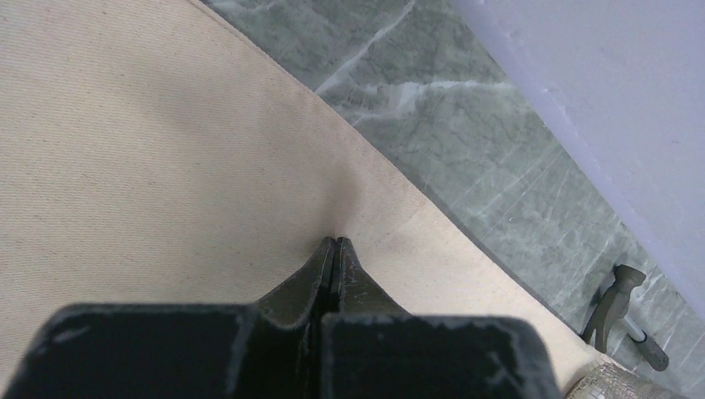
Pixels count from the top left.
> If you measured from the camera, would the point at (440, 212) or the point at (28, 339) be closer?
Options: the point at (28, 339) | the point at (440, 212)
the point at (28, 339)
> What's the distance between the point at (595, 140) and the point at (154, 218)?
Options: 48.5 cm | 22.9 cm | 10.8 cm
22.9 cm
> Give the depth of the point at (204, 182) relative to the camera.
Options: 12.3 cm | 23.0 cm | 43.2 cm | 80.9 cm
12.3 cm
